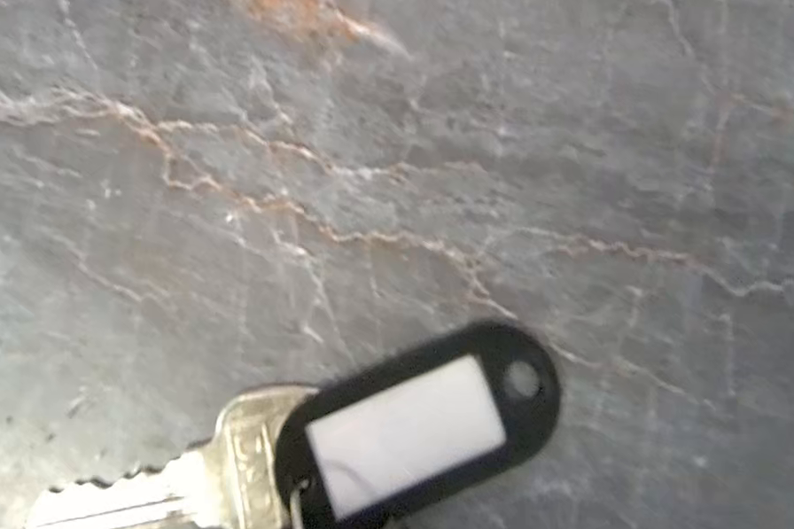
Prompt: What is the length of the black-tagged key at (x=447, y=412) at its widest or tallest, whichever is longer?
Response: 0.049 meters

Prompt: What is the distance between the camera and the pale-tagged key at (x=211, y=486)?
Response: 0.098 meters

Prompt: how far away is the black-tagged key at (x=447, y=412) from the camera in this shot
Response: 0.097 meters

